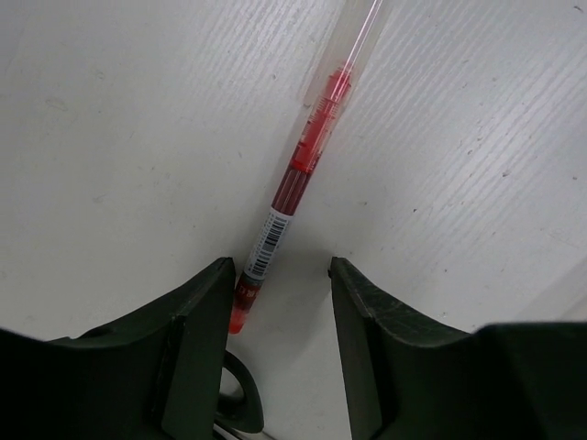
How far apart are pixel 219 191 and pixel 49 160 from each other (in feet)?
0.220

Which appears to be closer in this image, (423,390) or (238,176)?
(423,390)

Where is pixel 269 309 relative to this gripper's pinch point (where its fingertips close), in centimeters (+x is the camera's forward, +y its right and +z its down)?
(0.7, -0.6, 2.0)

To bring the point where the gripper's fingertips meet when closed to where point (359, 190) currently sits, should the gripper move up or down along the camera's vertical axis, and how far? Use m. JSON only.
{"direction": "up", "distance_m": 0.030}

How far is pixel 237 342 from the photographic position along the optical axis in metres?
0.161

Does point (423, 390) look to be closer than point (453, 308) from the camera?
Yes

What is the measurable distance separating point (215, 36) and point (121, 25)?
3.3 centimetres

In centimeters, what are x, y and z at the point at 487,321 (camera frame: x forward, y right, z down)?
(15.9, 8.5, 4.3)

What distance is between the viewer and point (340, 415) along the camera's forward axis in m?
0.174

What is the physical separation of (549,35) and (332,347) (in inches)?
5.80

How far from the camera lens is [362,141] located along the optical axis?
0.446ft

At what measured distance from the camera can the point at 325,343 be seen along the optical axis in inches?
6.36

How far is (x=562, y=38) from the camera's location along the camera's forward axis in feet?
0.411

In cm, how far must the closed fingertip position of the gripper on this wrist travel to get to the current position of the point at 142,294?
6.2

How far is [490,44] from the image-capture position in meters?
0.126

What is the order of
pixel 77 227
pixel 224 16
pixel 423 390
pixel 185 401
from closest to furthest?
pixel 423 390
pixel 185 401
pixel 224 16
pixel 77 227

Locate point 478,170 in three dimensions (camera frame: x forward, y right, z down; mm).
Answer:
(139, 71, -21)

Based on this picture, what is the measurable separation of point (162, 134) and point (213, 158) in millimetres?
21

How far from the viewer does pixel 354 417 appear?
0.311 ft

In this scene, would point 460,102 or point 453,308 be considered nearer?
point 460,102

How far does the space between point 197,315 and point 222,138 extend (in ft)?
0.229

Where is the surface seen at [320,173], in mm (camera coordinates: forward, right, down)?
(140, 9, -20)

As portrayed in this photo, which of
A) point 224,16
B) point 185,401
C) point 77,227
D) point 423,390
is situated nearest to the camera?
point 423,390

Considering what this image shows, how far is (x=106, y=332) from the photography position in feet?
0.237

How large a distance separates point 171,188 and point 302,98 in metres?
0.061

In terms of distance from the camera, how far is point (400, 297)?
15.5 cm

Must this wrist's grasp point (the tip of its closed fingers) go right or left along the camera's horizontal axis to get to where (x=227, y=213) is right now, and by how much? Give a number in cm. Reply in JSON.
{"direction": "left", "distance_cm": 2.1}
